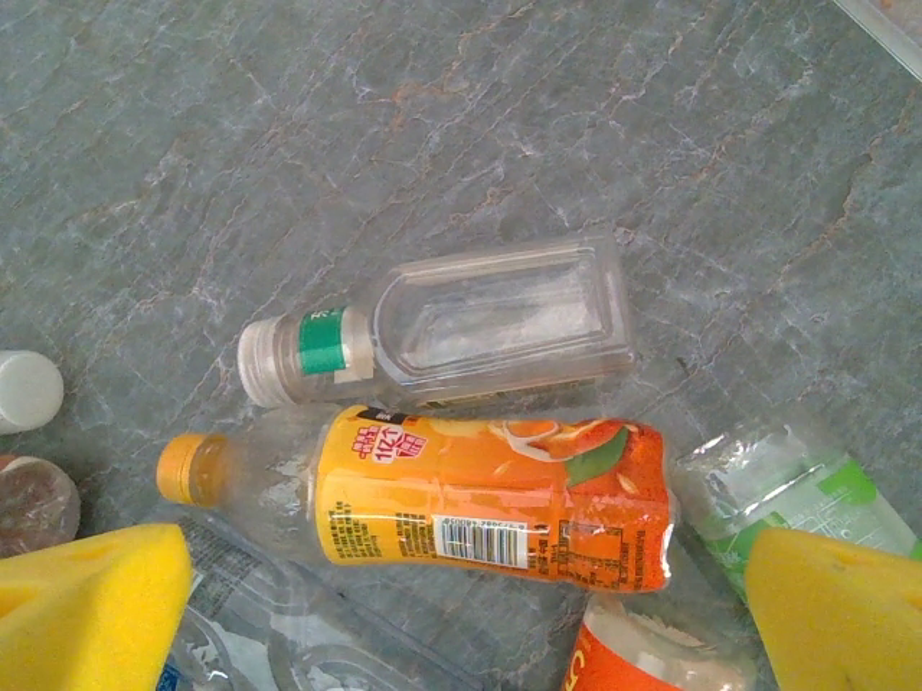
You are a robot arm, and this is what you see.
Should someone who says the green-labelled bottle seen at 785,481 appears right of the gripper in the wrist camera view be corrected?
no
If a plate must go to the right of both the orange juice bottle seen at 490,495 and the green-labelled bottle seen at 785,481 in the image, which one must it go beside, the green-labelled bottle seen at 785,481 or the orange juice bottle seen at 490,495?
the green-labelled bottle
